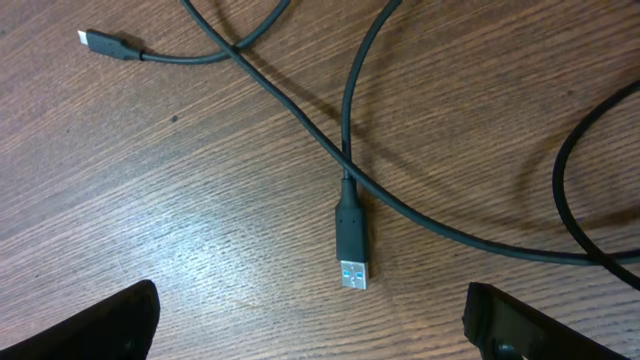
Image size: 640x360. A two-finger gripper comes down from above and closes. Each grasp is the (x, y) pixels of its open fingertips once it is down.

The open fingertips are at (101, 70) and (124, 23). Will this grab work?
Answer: Yes

